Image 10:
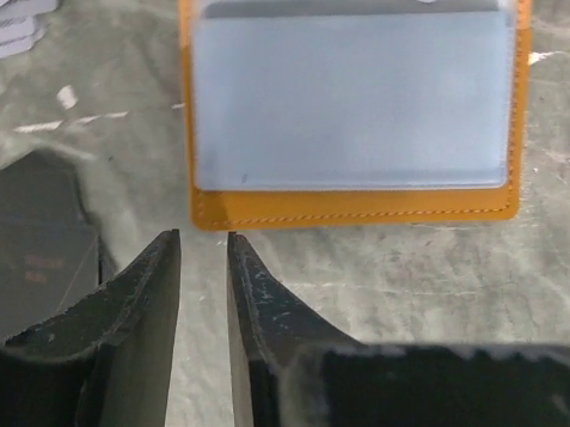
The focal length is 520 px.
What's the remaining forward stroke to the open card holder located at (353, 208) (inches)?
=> 0.7
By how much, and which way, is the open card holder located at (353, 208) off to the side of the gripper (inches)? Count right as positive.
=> 1.9
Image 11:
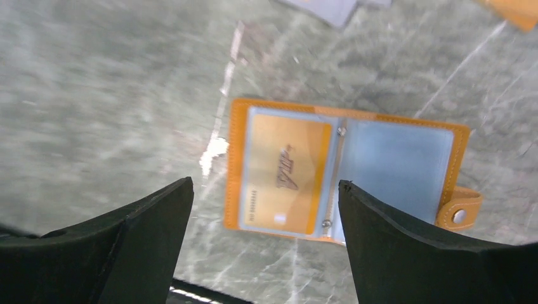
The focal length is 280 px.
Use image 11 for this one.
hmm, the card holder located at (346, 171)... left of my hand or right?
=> right
